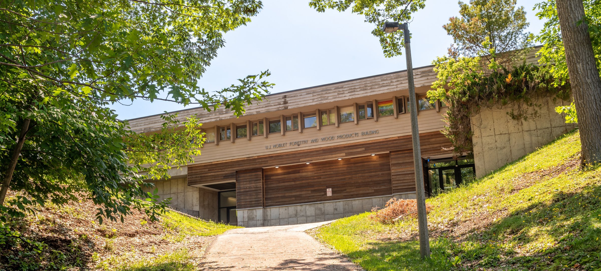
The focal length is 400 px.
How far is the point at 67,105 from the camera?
563 cm

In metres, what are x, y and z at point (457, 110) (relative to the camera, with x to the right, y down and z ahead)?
(7.24, -1.16, 18.36)

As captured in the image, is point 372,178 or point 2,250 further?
point 372,178

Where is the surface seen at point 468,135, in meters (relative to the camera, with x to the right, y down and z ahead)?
(7.75, 0.00, 18.38)

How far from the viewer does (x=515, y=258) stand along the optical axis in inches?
258

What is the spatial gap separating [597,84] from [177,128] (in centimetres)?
1046

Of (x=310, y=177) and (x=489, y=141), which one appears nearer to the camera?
(x=489, y=141)

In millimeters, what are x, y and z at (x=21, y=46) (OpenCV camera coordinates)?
(-3282, -1046, 4695)

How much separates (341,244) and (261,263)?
2949 mm

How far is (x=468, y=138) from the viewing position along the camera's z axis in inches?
732

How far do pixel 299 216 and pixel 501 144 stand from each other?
11.9 m

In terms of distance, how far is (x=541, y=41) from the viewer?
11.8 metres

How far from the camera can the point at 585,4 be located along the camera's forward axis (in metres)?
10.9

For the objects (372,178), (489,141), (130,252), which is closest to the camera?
(130,252)

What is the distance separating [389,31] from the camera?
28.9 feet

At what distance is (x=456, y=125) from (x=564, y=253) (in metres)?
13.3

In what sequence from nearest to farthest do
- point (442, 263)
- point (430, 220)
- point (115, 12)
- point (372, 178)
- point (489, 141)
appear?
1. point (115, 12)
2. point (442, 263)
3. point (430, 220)
4. point (489, 141)
5. point (372, 178)

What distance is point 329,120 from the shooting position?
77.6ft

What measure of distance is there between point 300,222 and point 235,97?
19.4m

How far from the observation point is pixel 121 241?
11.0 metres

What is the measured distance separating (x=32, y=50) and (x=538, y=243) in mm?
8557

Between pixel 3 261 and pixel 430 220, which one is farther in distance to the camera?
pixel 430 220

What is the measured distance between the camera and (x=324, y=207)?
23.7 meters
